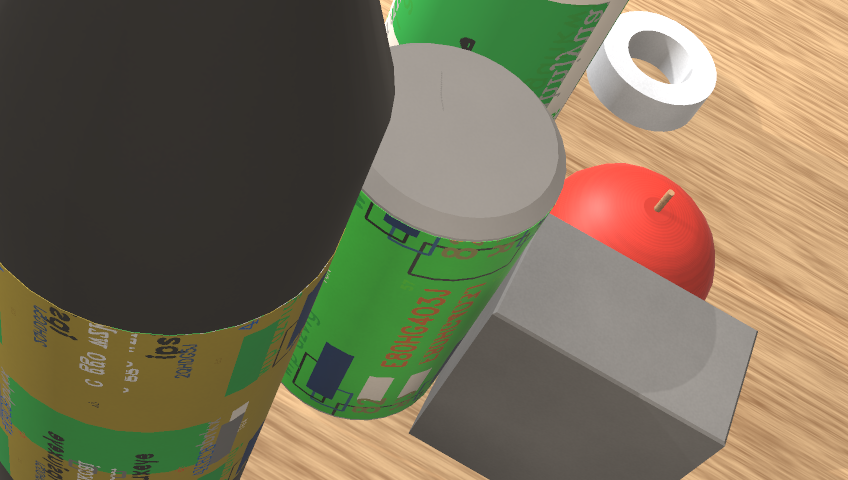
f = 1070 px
Operator: Can you tell if point 74,151 is closer to the camera than the box at 588,371?
A) No B) Yes
Robot: B
Operator: In terms of distance to the camera, which is greater: point 628,242 or the can at 428,232?
A) point 628,242 B) the can at 428,232
Robot: A
Operator: How far off is point 564,294 from whoever took this picture?
A) 19.9 cm B) 30.7 cm
Robot: B
Operator: farther from camera: point 713,231 or point 168,419?
A) point 713,231 B) point 168,419
Robot: A
Operator: Does point 746,415 sit beyond the 80 cm mark from the camera?
A) No B) Yes
Robot: A
Operator: How far would I have to move to get from point 245,2 to the box at 588,371 in a straight line?
A) 59.4 cm B) 108.1 cm C) 32.6 cm D) 17.9 cm
Robot: D
